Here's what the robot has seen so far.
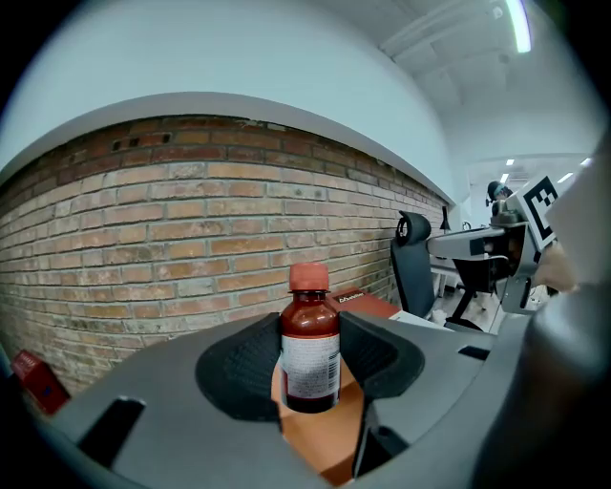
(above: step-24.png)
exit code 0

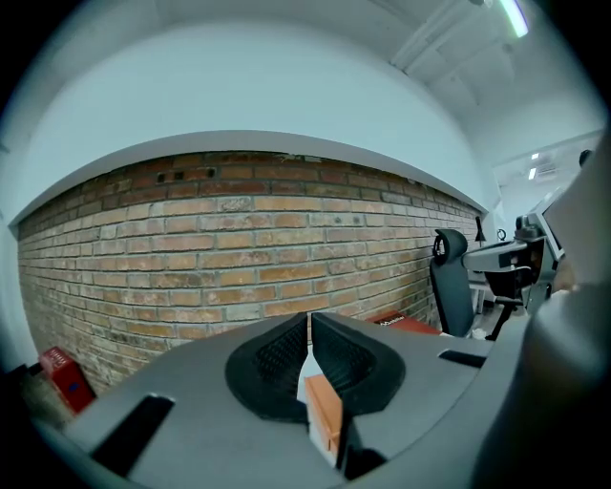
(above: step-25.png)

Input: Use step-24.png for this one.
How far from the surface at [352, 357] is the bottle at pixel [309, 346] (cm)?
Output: 2.8
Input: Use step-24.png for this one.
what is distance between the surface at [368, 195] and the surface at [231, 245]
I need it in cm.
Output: 64.6
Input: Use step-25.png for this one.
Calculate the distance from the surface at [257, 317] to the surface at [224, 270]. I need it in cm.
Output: 17.7
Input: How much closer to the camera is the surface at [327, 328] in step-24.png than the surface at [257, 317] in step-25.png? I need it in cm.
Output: 32.8
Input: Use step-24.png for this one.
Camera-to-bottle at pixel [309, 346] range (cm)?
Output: 7.9
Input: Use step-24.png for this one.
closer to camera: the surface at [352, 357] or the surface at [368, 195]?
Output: surface at [352, 357]
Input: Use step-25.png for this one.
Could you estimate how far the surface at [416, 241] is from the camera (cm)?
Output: 65.7
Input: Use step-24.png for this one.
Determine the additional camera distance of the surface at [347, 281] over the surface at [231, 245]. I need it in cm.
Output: 23.4
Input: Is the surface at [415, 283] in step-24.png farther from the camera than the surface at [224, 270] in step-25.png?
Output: Yep
